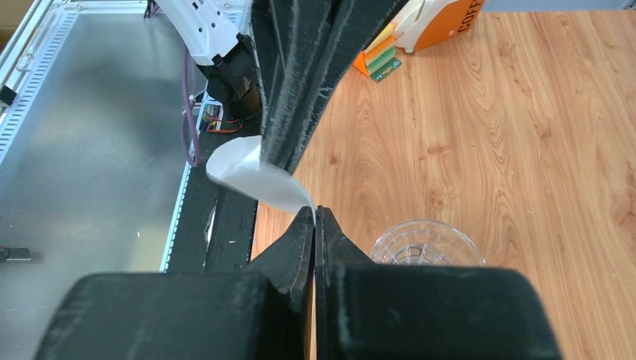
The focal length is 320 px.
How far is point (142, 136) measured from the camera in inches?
22.29

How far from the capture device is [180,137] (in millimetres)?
561

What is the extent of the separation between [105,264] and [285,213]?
278 millimetres

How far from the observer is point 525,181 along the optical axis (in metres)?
0.49

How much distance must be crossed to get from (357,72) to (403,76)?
3.36 inches

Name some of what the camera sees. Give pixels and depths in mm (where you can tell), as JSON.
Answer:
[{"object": "orange packet", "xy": [449, 21], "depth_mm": 571}, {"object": "dripper", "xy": [426, 241]}]

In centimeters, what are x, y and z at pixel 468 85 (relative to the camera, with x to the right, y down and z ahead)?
(27.5, -16.6, 57.2)

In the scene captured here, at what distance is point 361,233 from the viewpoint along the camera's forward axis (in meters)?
0.47

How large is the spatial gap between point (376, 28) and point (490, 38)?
25.11 inches

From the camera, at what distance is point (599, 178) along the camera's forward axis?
48.7 cm

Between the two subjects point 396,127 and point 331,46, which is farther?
point 396,127

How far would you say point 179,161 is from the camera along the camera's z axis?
541 millimetres

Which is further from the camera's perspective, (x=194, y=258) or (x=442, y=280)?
(x=194, y=258)

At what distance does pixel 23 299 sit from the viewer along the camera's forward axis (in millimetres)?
462

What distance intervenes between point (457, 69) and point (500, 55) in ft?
0.29

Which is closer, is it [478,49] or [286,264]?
[286,264]

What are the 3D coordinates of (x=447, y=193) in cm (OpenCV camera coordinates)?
(20.3, 2.4, 49.2)

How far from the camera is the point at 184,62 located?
0.52 m
